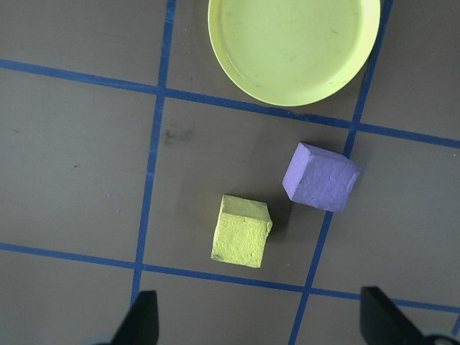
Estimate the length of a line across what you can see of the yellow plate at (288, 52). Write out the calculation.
Physical size ≈ 16.9 cm
Edge pixels: (215, 53), (369, 53)
Apparent size = 369 − 215 = 154 px
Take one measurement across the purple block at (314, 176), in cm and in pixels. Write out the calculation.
Physical size ≈ 7.9 cm
Edge pixels: (288, 168), (352, 189)
Apparent size = √((352 − 288)² + (189 − 168)²) = 67 px
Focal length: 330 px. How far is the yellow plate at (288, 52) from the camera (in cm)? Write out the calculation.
Distance from the camera = focal length × physical size / apparent size = 330 × 16.9 / 154 = 36.2 cm
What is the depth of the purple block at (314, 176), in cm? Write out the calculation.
Distance from the camera = focal length × physical size / apparent size = 330 × 7.9 / 67 = 38.9 cm
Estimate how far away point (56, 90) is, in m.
0.387
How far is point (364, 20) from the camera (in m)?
0.366
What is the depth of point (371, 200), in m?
0.433
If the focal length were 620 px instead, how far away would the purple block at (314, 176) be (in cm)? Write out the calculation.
Distance from the camera = focal length × physical size / apparent size = 620 × 7.9 / 67 = 73.1 cm
